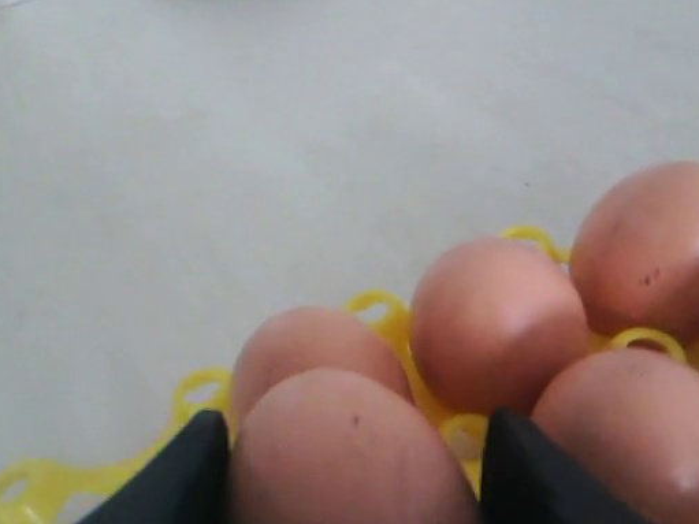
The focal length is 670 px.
Please state the horizontal and vertical adjustment that aligns the gripper's axis with the tray near (28, 502).
Answer: 7.7 centimetres left; 3.3 centimetres down
Looking down the gripper's axis, how far ahead of the tips is the tray near (28, 502)?
Answer: 3.0 centimetres
